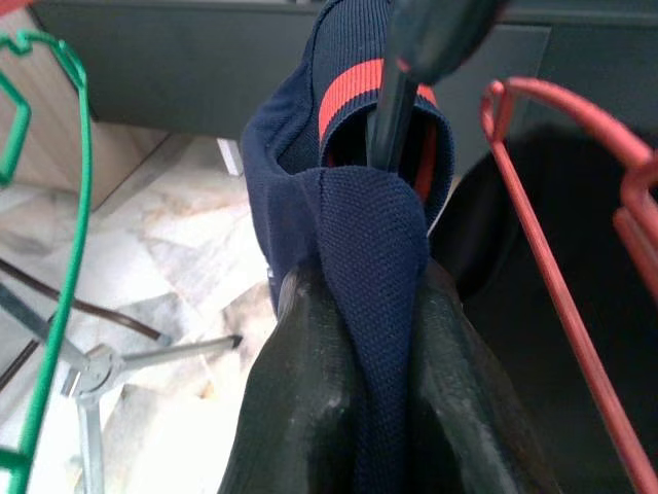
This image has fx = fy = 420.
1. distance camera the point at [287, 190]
Its depth is about 9.2 cm.
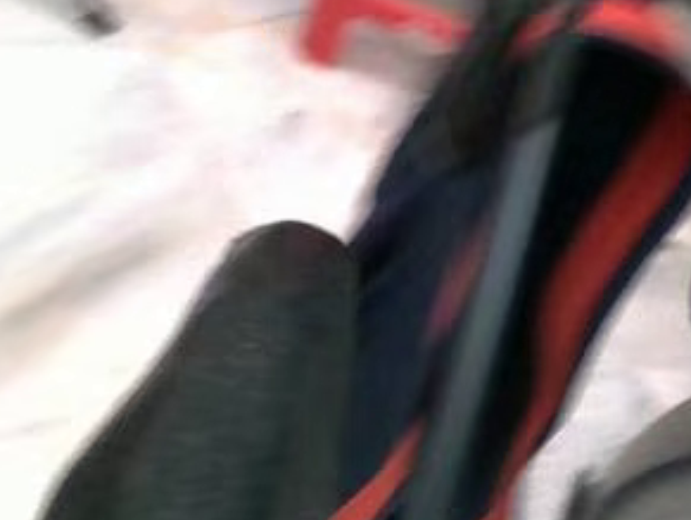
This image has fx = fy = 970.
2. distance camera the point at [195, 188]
Its depth is about 105.3 cm.
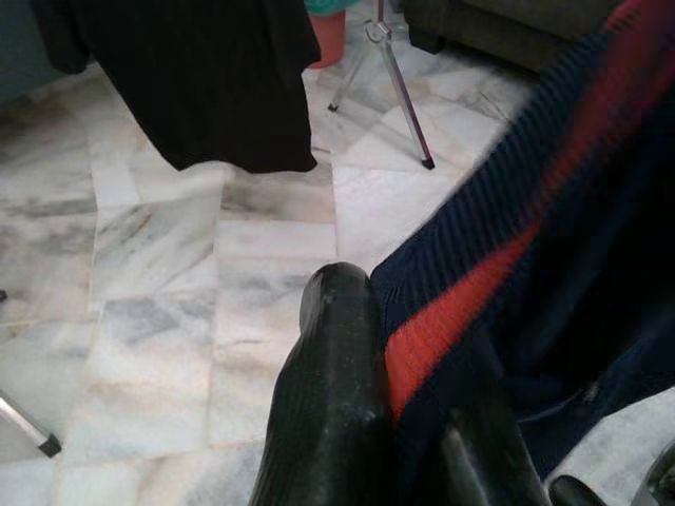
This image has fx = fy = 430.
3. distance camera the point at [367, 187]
Its depth is about 110.0 cm.
